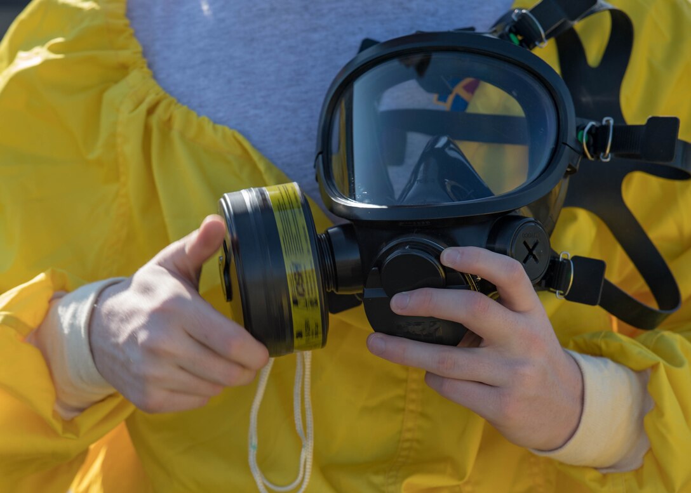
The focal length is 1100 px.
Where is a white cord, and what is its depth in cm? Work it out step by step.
Pixel: (298, 424)
Edge pixels: (279, 491), (298, 353)
Size in the image = sqrt((298 - 279)^2 + (491 - 353)^2) = 139 px
Physical size ≈ 9.0 cm
Depth = focal length * physical size / size in the image = 1100 * 9.0 / 139 = 71.2 cm
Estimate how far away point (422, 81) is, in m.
0.698
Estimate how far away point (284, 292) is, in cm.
62.5
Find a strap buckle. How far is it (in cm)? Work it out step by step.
Pixel: (571, 276)
Edge pixels: (563, 299), (568, 252)
Size in the image = sqrt((568 - 563)^2 + (299 - 252)^2) = 47 px
Physical size ≈ 2.9 cm
Depth = focal length * physical size / size in the image = 1100 * 2.9 / 47 = 67.9 cm
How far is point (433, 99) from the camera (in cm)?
69.7
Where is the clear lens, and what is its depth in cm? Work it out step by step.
Pixel: (441, 131)
Edge pixels: (331, 145), (555, 116)
Size in the image = sqrt((555 - 331)^2 + (145 - 116)^2) = 226 px
Physical size ≈ 13.9 cm
Depth = focal length * physical size / size in the image = 1100 * 13.9 / 226 = 67.7 cm
